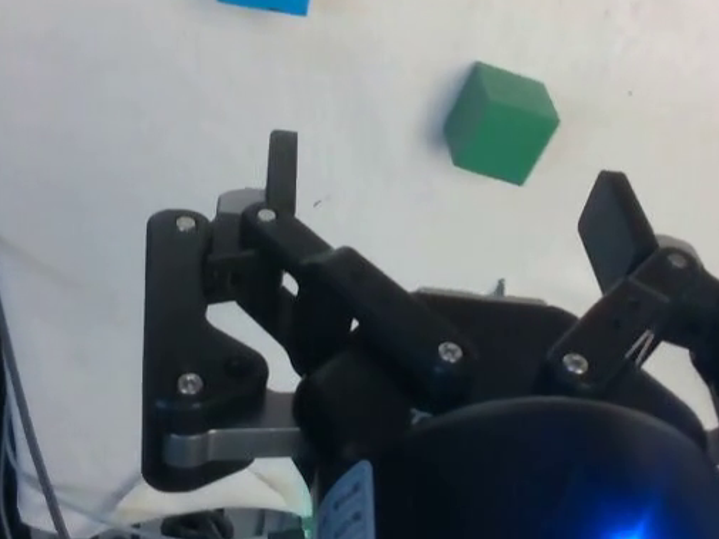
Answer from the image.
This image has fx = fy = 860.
Does the photo show a green cube?

yep

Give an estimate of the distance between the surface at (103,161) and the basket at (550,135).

I can't see the basket here.

What is the true 3D distance from the surface at (172,117) to the surface at (57,380)?

Approximately 27.2 cm.

